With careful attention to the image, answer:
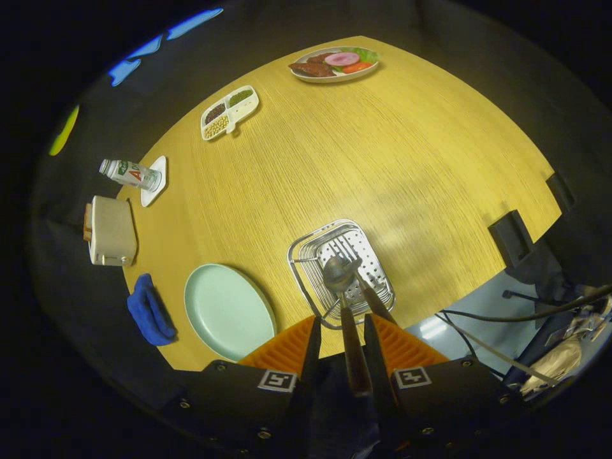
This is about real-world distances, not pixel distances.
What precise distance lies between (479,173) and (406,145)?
122mm

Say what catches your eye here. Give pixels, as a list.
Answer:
- spoon (343, 299)
- wire cutlery holder (310, 251)

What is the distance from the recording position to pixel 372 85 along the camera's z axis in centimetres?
28.9

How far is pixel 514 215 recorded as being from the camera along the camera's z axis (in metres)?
0.16

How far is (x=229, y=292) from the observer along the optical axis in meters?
0.31

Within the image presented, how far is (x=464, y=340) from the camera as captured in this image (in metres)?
0.72

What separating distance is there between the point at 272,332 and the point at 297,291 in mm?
88

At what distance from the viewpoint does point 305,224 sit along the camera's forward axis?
286mm

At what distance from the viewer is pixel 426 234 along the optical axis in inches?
8.85

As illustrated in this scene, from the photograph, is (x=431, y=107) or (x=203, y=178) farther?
(x=203, y=178)

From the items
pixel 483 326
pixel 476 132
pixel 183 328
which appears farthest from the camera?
pixel 483 326

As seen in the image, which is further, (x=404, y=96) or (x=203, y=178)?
(x=203, y=178)

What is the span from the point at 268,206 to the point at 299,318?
0.641 feet

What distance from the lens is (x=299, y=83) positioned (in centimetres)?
35.2

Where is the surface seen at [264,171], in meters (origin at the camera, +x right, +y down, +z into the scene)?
(-0.072, -0.112, 0.330)

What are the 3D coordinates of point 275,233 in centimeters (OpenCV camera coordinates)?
(-4.6, 0.7, 30.0)

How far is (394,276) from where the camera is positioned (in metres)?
0.23

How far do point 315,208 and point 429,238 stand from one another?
0.16m
